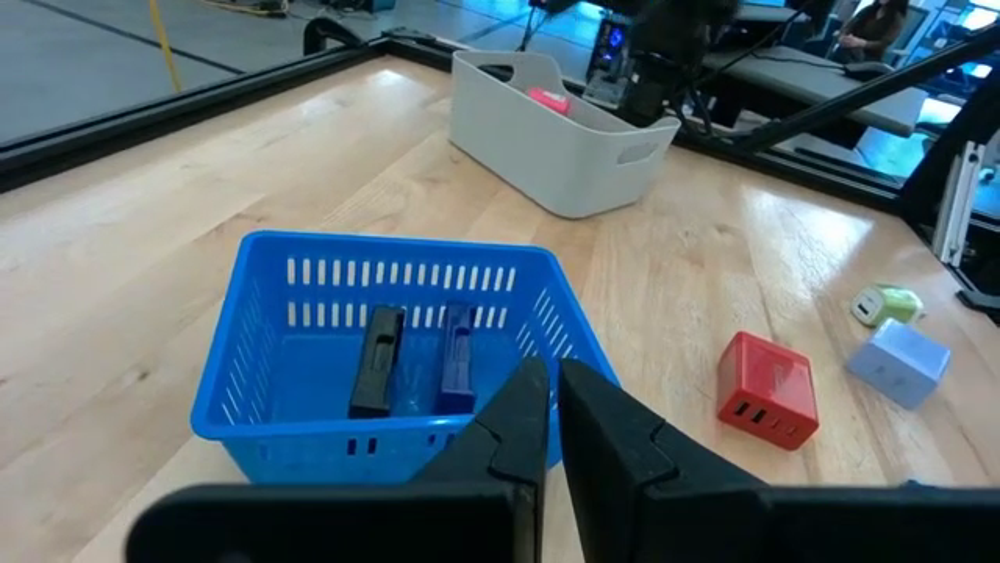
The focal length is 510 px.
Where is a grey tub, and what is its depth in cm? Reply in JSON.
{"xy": [555, 144], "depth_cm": 40.4}
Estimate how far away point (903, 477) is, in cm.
28.4
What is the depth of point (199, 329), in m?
0.259
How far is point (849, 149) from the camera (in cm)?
86.0
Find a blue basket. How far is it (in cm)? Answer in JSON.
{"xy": [266, 338], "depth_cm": 23.6}
